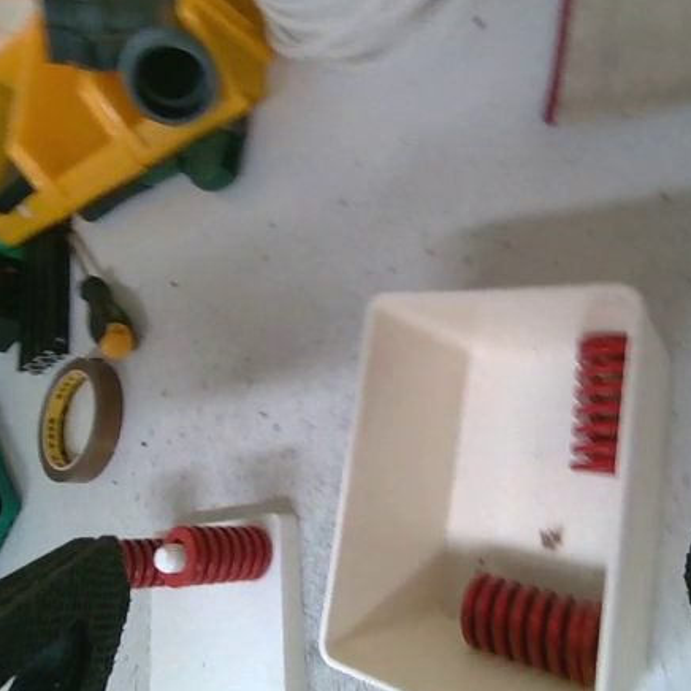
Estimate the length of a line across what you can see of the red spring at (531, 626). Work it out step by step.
Real span ≈ 2.8 cm
Edge pixels: (522, 662), (541, 590)
Span in pixels = sqrt((541 - 522)^2 + (662 - 590)^2) = 74 px
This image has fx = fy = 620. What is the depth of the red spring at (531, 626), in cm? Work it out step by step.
Depth = focal length * real span / span in pixels = 620 * 2.8 / 74 = 23.5 cm
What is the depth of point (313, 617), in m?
0.328
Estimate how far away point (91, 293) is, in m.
0.503
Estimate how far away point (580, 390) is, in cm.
24.2
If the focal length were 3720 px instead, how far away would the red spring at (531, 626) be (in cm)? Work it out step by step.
Depth = focal length * real span / span in pixels = 3720 * 2.8 / 74 = 140.8 cm
